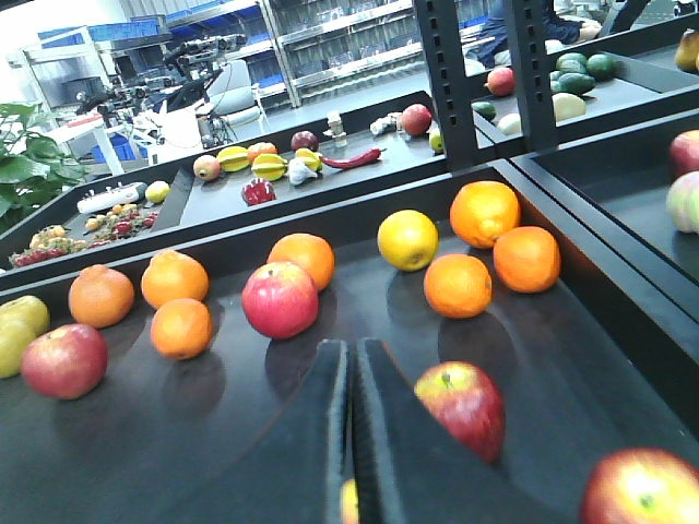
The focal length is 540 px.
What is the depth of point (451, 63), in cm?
82.9
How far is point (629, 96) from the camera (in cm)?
123.1
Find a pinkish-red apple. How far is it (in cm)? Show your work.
Location: (280, 294)
Endpoints: (263, 265), (297, 333)
Size in the image = sqrt((297 - 263)^2 + (333 - 265)^2) = 76 px
Actual size: about 9.1 cm
Distance = focal length * actual size / size in the image = 540 * 9.1 / 76 = 64.7 cm
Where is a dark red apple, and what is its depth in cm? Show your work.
Location: (63, 362)
Endpoints: (50, 331), (82, 395)
Size in the image = sqrt((82 - 50)^2 + (395 - 331)^2) = 72 px
Actual size: about 8.4 cm
Distance = focal length * actual size / size in the image = 540 * 8.4 / 72 = 63.0 cm
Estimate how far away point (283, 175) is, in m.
1.323
